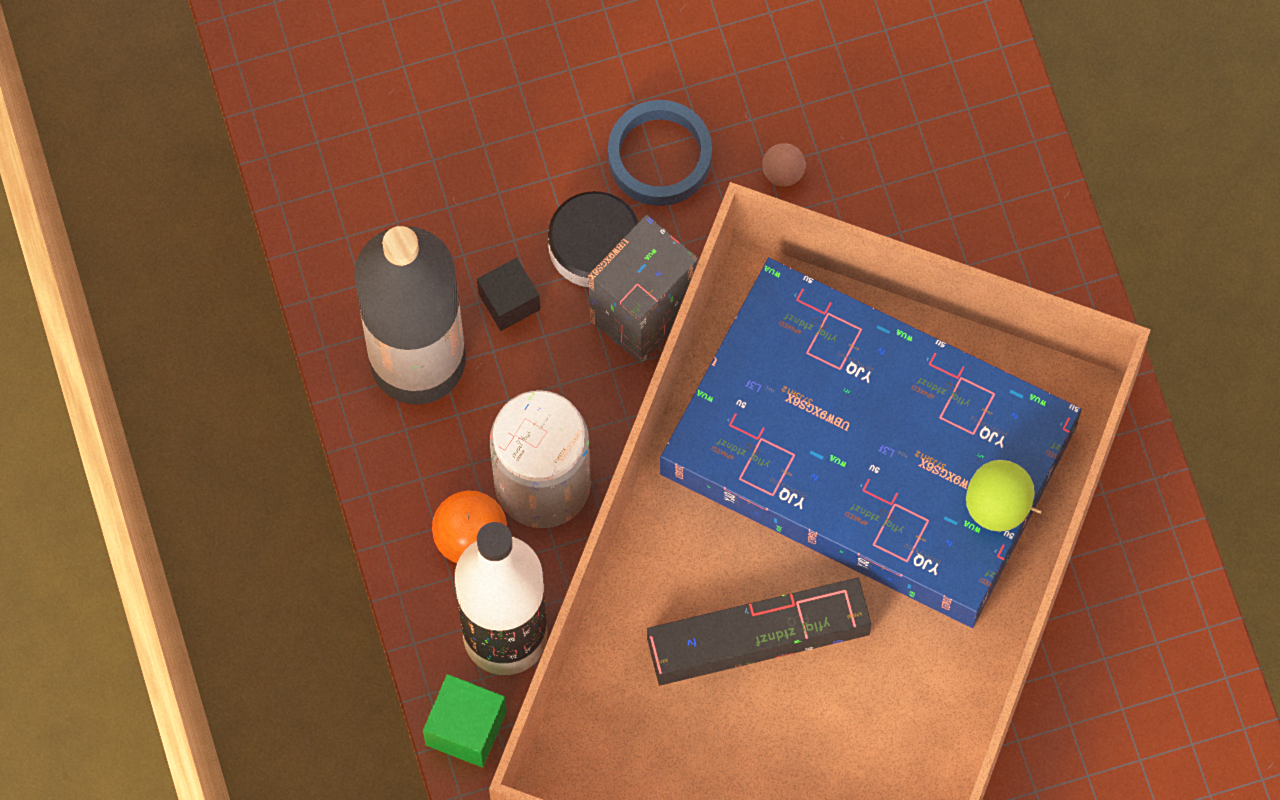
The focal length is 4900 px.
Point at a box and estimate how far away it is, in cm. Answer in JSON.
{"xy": [758, 631], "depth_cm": 436.5}
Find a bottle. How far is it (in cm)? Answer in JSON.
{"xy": [501, 602], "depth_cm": 420.4}
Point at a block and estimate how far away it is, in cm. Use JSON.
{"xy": [465, 720], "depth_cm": 432.7}
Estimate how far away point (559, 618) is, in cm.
428.9
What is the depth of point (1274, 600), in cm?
531.3
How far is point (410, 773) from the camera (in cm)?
525.8
